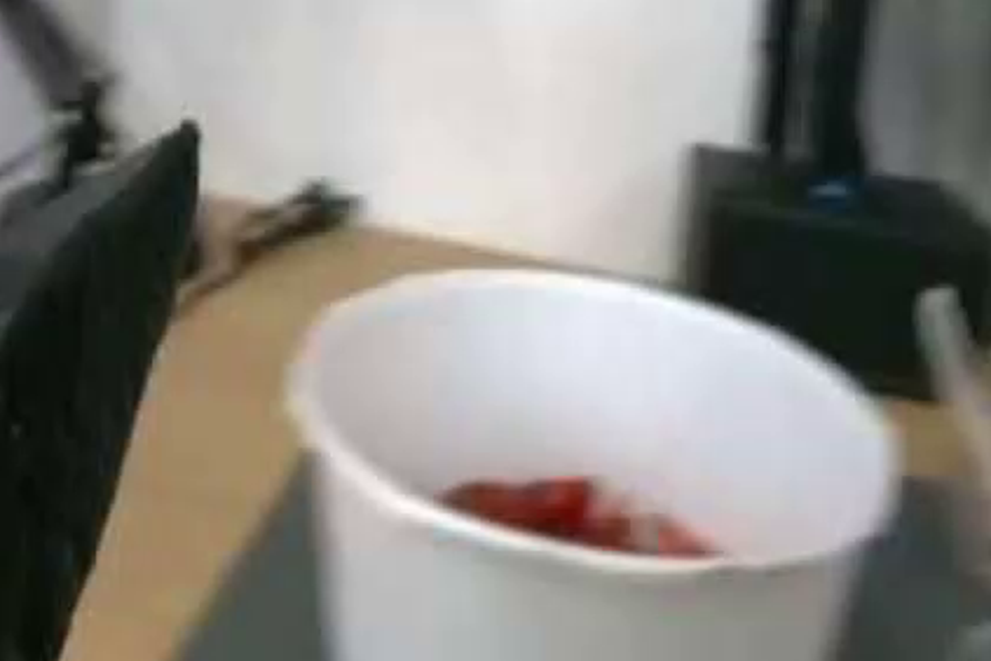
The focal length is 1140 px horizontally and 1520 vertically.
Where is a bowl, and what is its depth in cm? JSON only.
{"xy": [593, 582], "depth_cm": 35.0}
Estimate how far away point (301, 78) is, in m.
0.946
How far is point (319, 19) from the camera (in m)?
0.937
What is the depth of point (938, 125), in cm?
313.2
